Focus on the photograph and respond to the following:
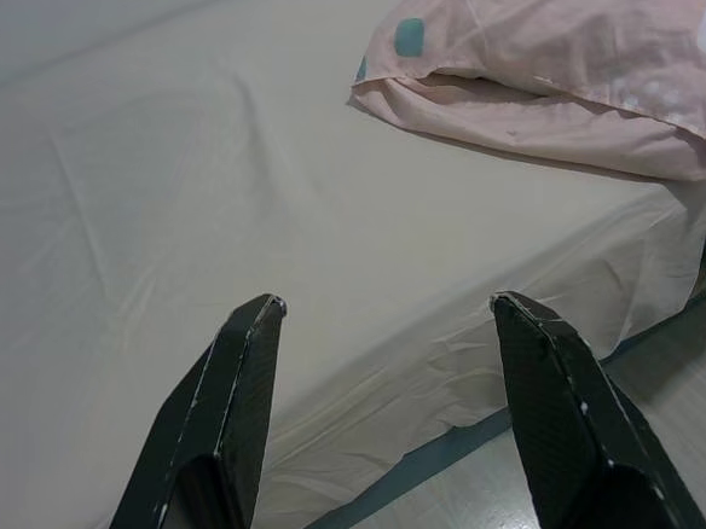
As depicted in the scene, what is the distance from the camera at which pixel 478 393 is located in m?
0.556

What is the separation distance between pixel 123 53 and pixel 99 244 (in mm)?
472

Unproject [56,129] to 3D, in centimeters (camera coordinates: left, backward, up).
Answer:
(48.8, -80.1, 22.2)

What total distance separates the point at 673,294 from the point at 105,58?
98.5 centimetres

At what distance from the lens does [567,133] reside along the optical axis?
0.508 metres

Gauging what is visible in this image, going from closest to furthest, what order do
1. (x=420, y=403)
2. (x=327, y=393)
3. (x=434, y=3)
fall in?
(x=327, y=393) < (x=420, y=403) < (x=434, y=3)

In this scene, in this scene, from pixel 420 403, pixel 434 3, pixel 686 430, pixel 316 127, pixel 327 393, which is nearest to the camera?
pixel 327 393

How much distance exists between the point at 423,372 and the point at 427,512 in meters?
0.409

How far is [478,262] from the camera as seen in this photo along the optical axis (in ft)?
1.529

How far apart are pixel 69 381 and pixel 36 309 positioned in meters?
0.123

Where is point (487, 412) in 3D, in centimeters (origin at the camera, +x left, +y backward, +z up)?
(-16.8, -61.0, -18.4)

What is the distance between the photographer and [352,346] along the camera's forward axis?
17.39 inches

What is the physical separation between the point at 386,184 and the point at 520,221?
0.147 metres

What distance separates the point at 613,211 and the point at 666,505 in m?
0.482

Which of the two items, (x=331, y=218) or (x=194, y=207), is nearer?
(x=331, y=218)

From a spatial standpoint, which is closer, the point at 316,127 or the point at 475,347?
the point at 475,347

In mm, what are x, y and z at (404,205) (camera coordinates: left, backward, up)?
(-54, -515, 62)

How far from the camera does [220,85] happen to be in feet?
2.476

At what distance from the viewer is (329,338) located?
1.474 ft

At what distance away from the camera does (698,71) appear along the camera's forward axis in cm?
45.3

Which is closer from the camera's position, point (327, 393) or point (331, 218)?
point (327, 393)

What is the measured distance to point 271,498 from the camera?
468 millimetres

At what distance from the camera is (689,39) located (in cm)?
45.6
